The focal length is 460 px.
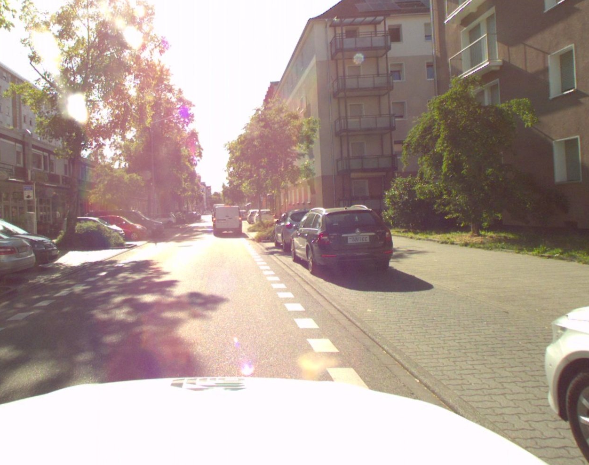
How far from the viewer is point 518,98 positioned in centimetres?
1820

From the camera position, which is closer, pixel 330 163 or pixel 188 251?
pixel 188 251

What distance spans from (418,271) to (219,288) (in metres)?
4.42

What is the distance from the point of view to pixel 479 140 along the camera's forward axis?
51.1 ft

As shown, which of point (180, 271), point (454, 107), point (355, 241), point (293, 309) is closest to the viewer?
point (293, 309)

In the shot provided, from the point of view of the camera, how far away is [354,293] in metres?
8.36

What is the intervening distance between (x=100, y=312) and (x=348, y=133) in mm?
29546

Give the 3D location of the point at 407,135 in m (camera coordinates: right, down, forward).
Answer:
(4.11, -3.72, 18.60)

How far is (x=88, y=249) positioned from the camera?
65.6 feet

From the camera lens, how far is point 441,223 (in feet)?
74.8

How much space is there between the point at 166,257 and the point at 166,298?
7718 millimetres

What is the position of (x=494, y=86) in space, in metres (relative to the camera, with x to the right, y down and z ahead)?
(7.76, -5.89, 20.15)

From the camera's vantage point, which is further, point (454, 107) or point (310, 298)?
point (454, 107)

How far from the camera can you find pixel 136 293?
8.47 metres

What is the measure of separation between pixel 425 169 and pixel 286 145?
7372 millimetres

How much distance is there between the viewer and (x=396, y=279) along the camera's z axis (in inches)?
381

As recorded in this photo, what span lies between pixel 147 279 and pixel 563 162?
1391 centimetres

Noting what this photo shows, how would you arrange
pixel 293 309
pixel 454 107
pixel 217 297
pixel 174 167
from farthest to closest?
pixel 174 167
pixel 454 107
pixel 217 297
pixel 293 309

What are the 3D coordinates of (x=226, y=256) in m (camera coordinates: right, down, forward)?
(-2.41, 0.78, 15.34)

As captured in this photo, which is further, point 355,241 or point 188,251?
point 188,251

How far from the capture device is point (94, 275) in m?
11.6

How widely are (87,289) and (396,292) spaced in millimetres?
6116

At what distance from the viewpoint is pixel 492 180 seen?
1820cm
